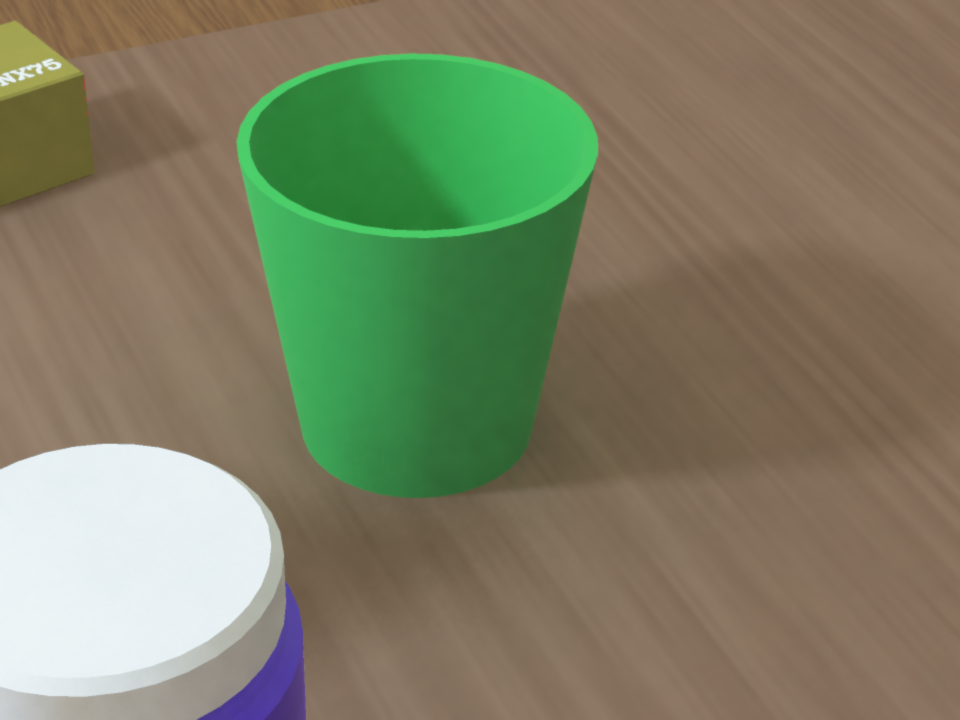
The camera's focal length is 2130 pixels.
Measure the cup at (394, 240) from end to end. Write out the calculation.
Physical size ≈ 11.3 cm
Edge pixels: (338, 478), (439, 54)
Size in the image = sqrt((439 - 338)^2 + (478 - 54)^2) = 436 px
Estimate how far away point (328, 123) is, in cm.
55.0
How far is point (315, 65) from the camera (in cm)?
73.0
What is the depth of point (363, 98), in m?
0.553
